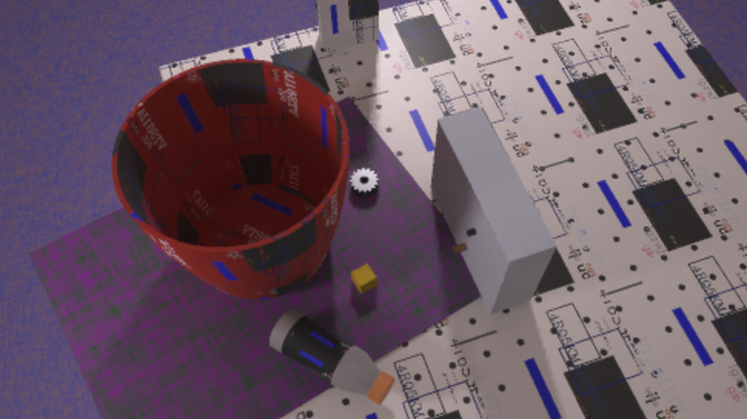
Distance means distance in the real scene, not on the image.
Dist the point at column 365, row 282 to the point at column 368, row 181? 0.132 m.
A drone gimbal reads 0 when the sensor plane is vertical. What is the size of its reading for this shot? 59 deg.
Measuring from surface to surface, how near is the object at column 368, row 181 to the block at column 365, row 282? 0.094 m.
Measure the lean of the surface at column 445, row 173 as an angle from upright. 0 deg.
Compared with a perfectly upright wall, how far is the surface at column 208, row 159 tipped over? 13 deg.
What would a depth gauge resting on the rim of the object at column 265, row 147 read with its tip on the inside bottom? 0.165 m.
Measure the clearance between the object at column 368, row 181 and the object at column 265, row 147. 0.037 m.
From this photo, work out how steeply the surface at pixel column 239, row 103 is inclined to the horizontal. 81 deg.
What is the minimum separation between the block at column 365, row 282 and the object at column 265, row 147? 0.032 m.
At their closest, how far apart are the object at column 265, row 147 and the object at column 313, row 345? 0.024 m.
